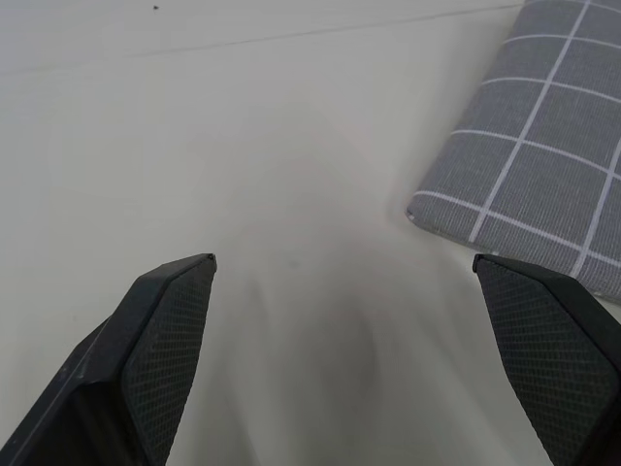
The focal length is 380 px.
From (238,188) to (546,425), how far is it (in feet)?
0.435

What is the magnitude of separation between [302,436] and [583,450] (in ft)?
0.220

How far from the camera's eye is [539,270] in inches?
3.17

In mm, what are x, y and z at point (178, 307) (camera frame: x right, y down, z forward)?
(-26, 14, 77)

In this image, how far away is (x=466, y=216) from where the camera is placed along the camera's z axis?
14.0cm

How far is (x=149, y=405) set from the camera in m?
0.064

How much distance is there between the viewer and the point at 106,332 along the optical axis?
63 millimetres

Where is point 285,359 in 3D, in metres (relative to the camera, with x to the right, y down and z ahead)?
(-0.007, 0.038, 0.118)

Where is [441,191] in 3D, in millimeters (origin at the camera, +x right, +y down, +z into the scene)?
(50, -17, 146)

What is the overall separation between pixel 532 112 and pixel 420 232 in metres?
0.075

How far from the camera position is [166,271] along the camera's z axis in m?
0.078

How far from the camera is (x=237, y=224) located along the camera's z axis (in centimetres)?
15.2

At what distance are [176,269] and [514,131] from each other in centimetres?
14.5

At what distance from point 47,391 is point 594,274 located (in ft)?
0.489

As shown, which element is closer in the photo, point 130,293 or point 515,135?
point 130,293

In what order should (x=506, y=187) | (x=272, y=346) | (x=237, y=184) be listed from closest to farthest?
(x=272, y=346)
(x=506, y=187)
(x=237, y=184)

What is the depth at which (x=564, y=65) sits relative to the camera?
6.92 inches

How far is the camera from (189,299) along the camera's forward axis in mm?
85

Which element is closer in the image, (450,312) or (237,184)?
(450,312)

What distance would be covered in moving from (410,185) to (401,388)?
8.5cm

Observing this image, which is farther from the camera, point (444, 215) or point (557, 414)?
point (444, 215)

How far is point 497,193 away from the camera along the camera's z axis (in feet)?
0.462

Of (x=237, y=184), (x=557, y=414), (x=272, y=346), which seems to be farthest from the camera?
(x=237, y=184)
